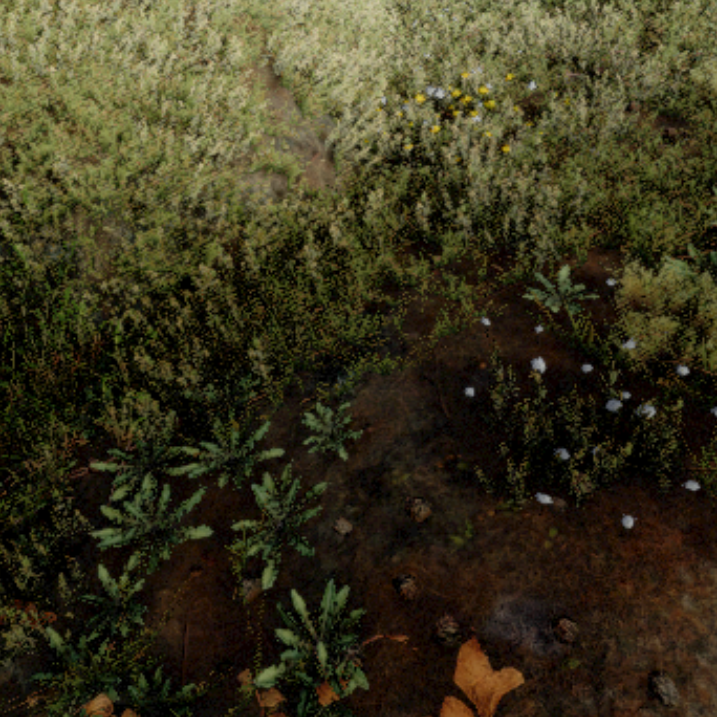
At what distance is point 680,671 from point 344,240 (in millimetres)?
1793

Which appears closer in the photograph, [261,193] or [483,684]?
[483,684]

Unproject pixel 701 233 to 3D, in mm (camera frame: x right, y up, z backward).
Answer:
(1218, 459, -2558)

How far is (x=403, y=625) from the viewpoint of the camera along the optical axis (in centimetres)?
169

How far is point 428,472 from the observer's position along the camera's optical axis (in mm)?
2005

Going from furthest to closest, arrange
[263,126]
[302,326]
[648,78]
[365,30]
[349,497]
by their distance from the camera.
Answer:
[365,30] → [648,78] → [263,126] → [302,326] → [349,497]

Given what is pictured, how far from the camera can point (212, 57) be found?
2.96 meters

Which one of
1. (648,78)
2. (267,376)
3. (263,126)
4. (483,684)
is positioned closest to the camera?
(483,684)

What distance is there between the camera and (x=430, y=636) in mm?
1664

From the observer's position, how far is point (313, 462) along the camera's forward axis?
2.08 metres

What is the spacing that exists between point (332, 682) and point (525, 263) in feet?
5.31

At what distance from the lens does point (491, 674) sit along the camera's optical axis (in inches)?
61.7

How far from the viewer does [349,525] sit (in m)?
1.90

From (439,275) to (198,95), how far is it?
129cm

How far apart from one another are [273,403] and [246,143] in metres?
1.22

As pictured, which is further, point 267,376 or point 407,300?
point 407,300

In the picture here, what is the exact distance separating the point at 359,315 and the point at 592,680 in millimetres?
1280

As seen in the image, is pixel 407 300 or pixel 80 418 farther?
pixel 407 300

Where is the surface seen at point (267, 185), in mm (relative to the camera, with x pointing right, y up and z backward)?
(-388, 721, -2721)

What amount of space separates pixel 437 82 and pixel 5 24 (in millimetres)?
2267

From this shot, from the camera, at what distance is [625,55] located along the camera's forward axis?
3580 millimetres

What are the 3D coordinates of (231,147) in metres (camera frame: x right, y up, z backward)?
(-0.57, 0.94, -2.88)

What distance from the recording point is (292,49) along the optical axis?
11.0 feet
